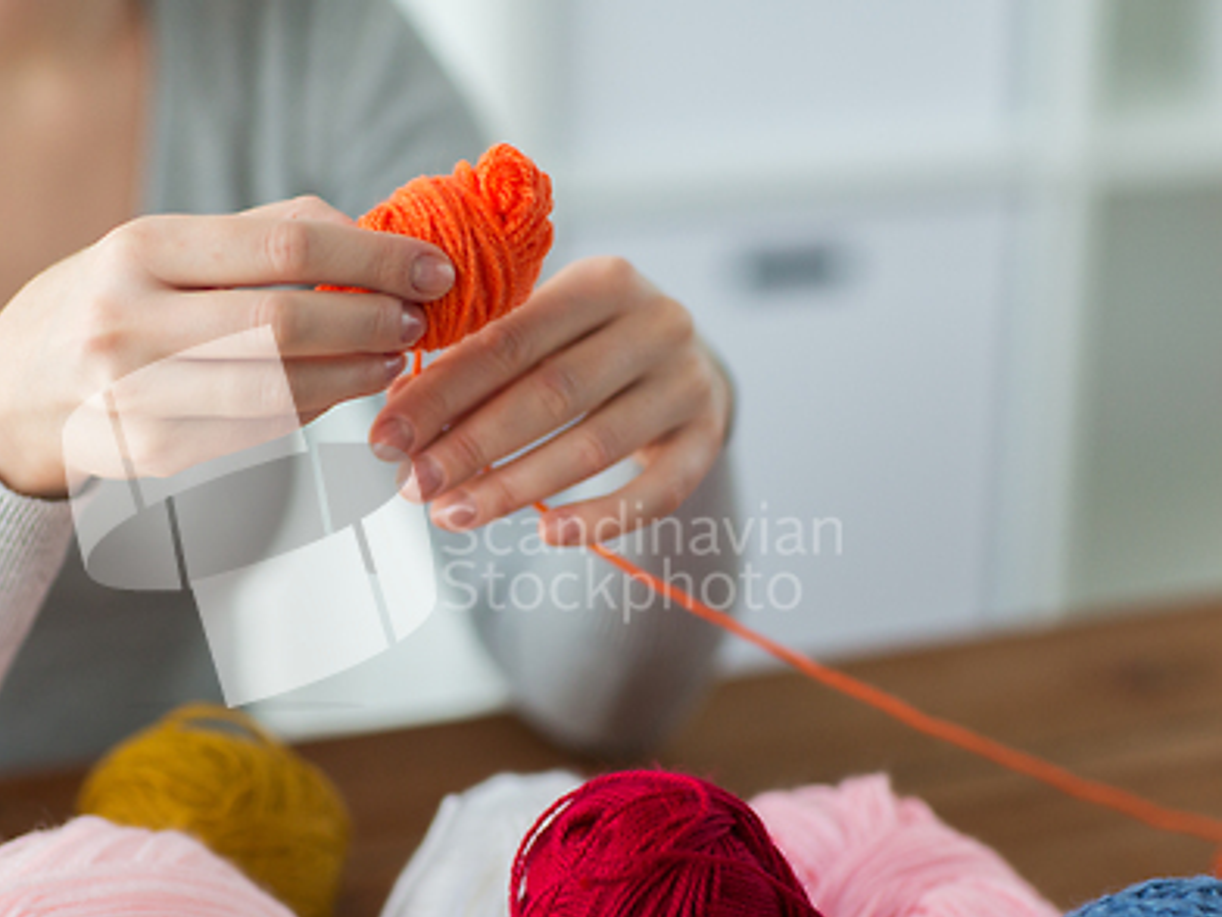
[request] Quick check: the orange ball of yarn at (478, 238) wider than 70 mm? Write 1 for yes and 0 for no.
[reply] 0
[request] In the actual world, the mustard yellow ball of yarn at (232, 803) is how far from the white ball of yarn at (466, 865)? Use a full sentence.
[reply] The segment joining the mustard yellow ball of yarn at (232, 803) and the white ball of yarn at (466, 865) has a length of 91 mm.
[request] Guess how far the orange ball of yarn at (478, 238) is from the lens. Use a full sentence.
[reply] From the look of it, the orange ball of yarn at (478, 238) is 447 mm from the camera.
